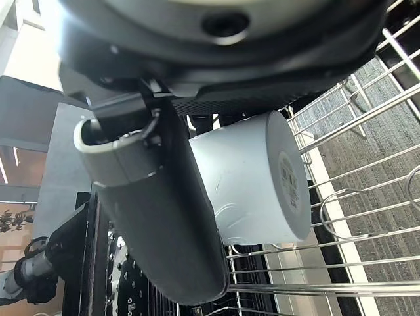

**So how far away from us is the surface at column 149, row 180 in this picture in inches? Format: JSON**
{"answer_in": 2.4}

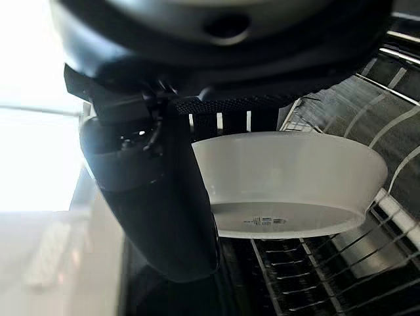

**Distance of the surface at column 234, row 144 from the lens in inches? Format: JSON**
{"answer_in": 4.3}

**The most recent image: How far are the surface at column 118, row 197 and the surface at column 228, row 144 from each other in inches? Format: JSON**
{"answer_in": 2.6}

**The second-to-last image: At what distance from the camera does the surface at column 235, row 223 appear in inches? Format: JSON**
{"answer_in": 4.3}

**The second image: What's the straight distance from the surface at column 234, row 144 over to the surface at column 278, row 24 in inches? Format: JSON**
{"answer_in": 2.8}

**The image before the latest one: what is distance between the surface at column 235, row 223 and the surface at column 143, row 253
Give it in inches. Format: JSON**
{"answer_in": 2.0}

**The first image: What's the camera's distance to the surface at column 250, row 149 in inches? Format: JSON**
{"answer_in": 4.0}

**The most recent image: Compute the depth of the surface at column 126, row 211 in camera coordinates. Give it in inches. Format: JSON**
{"answer_in": 2.6}

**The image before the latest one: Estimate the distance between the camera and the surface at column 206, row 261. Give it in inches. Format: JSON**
{"answer_in": 3.3}

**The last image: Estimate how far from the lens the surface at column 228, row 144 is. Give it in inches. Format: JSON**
{"answer_in": 4.3}

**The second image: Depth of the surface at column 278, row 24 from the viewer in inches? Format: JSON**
{"answer_in": 1.6}

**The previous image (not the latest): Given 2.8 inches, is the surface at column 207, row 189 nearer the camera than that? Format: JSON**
{"answer": false}

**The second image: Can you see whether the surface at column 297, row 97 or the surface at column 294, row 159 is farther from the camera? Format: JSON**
{"answer": "surface at column 294, row 159"}

